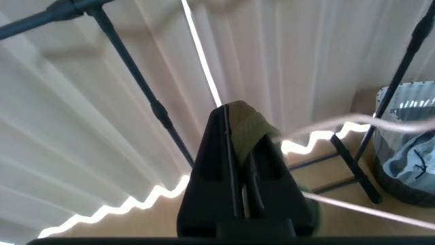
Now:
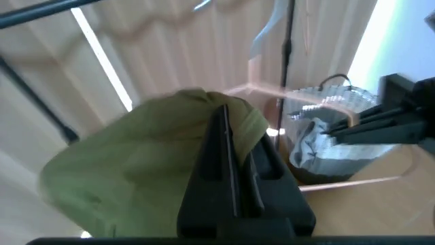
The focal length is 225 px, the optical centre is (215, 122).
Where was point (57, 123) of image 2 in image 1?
[150, 97]
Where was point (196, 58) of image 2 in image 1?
[291, 37]
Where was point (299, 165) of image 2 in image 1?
[395, 176]
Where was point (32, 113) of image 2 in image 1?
[126, 82]
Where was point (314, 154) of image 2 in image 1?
[424, 167]
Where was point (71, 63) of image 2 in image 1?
[164, 36]
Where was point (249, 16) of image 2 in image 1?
out of view
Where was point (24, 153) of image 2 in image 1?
[117, 118]
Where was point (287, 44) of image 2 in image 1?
[424, 23]
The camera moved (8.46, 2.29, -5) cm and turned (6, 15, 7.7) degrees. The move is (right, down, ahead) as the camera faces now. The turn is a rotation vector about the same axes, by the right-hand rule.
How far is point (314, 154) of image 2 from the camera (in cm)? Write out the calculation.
In image 1: (424, 167)
Lens distortion: small
Without the rotation = (424, 167) rotated by (-6, -15, -7.7) degrees = (341, 161)
Parallax in x = 341 - 314 = 27 px
Pixels from centre = 341 - 215 = 126 px
Depth = (focal length * move right - pixels from centre * move ahead) / parallax = (225 * 8.46 - 126 * (-5)) / 27 = (1903.5 - (-630)) / 27 = 2533.5 / 27 = 93.8 cm
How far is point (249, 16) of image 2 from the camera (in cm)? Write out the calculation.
In image 1: out of view, so can't triangulate
Depth: about 86.2 cm
